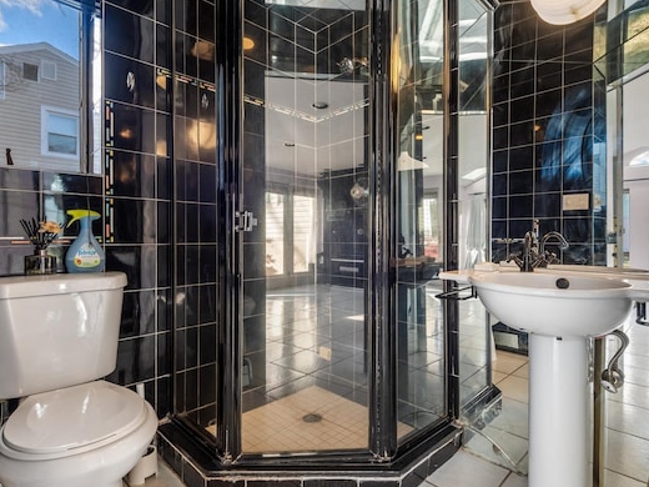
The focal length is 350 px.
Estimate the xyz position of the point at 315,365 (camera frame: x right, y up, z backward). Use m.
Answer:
(-0.06, -0.83, -2.37)

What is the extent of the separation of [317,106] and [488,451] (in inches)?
88.7

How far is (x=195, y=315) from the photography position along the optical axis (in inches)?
70.0

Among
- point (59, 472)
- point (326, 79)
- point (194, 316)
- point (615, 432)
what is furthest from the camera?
point (326, 79)

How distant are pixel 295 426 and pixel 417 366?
715 mm

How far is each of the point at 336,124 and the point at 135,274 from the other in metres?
1.50

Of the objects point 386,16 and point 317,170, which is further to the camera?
point 317,170

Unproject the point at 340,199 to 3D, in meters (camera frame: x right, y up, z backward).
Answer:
(0.11, 0.29, -2.30)

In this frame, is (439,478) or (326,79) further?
(326,79)

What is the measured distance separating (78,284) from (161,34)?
131cm

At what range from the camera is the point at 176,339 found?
1.83 m

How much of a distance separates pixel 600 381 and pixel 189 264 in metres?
1.86

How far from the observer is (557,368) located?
1.12 m

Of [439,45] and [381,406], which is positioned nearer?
[381,406]

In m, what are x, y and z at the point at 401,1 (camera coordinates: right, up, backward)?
(0.34, 1.06, -1.55)

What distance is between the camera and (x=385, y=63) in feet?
4.93

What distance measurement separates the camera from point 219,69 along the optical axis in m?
1.53

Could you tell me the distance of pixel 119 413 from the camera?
1.19 metres

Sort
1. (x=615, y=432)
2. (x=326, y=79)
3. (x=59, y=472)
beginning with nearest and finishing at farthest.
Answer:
(x=59, y=472) → (x=615, y=432) → (x=326, y=79)

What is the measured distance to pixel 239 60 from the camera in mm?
1543

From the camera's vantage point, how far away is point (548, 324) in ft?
3.31

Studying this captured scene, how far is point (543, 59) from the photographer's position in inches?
61.3

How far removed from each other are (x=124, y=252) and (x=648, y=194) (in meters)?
2.20
